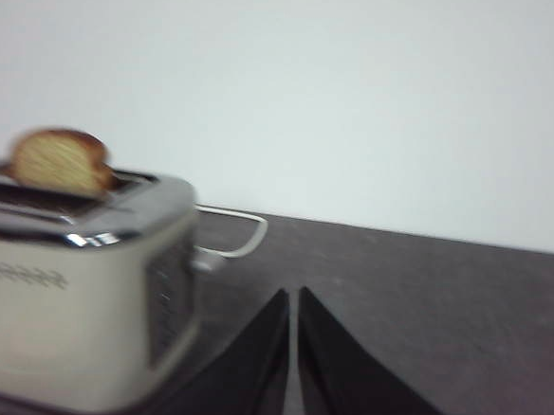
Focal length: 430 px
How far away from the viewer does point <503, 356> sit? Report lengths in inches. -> 17
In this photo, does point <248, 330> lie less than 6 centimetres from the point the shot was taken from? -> no
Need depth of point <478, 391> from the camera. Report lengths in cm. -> 39
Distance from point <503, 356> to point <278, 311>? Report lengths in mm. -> 412
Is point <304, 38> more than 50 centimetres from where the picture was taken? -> yes
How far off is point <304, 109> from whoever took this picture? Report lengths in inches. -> 28
